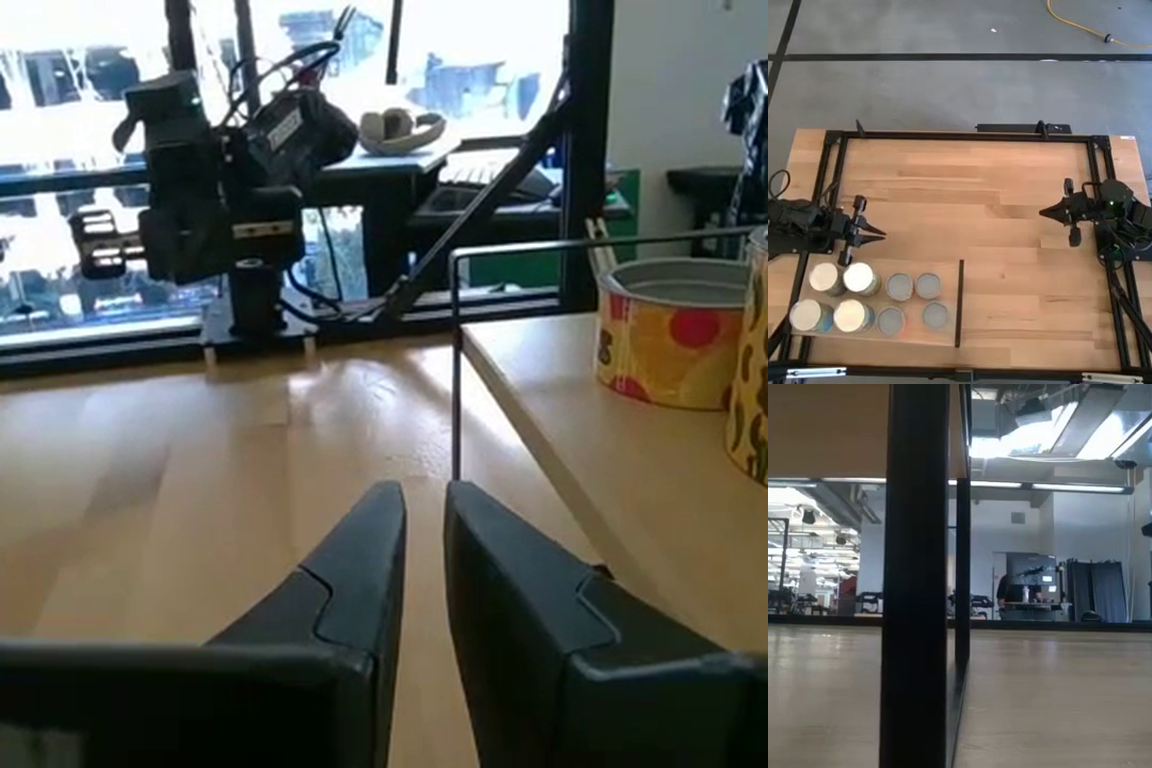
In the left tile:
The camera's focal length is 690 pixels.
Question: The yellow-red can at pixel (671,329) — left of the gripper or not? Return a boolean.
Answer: False

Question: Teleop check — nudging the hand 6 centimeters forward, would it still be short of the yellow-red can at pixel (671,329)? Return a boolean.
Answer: True

